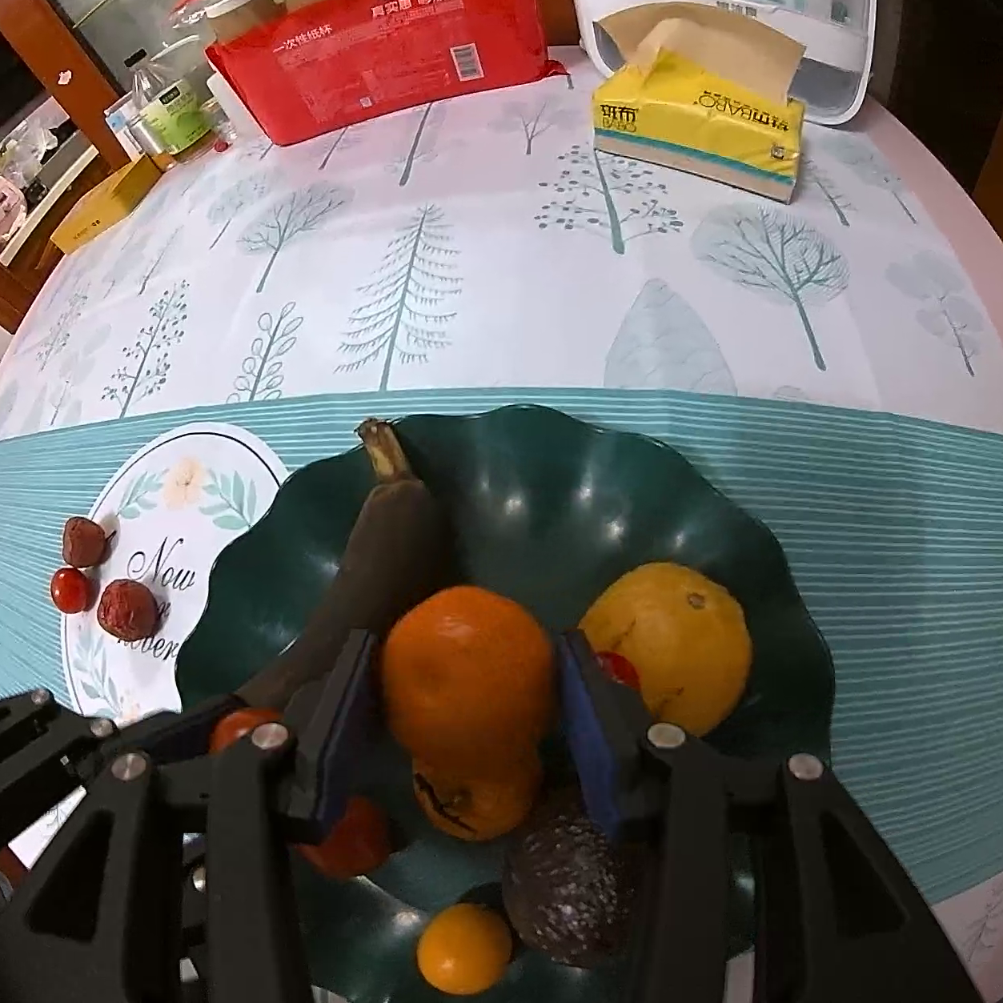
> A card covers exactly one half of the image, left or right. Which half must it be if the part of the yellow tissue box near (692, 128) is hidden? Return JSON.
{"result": "right"}
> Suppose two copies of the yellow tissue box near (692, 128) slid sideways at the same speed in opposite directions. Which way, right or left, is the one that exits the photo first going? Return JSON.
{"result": "right"}
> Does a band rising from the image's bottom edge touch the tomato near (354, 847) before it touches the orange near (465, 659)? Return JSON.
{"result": "yes"}
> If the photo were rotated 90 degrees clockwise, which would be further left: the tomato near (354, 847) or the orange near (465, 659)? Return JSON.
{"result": "the tomato"}
